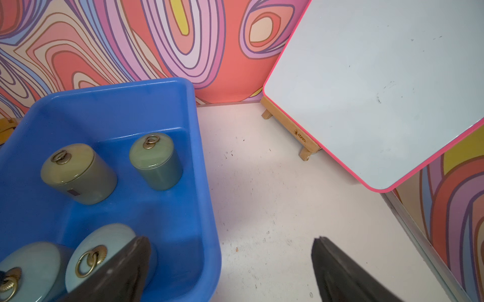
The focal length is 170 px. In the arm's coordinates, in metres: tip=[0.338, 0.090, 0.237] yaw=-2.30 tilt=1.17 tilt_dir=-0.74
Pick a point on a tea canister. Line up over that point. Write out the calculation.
Tea canister: pixel (76, 172)
Spot straight below the gripper: (233, 284)
Gap right in the image: about -0.266 m
Gap up in the image: about 0.134 m
Image right, in the arm's axes = (cos(yaw), sin(yaw)) = (cos(-2.30), sin(-2.30)) = (-0.666, -0.746)
Image up, in the arm's axes = (-sin(yaw), cos(yaw)) = (0.746, -0.666)
Move = gap right * image right + gap up * image up = -0.266 * (-0.666, -0.746) + 0.134 * (0.746, -0.666) = (0.277, 0.109) m
New position = tip + move = (0.338, 0.090) + (0.277, 0.109) = (0.615, 0.199) m
Distance to move = sqrt(0.277^2 + 0.109^2) = 0.298 m
Lined up already (within 0.02 m)? 0.298 >= 0.02, so no
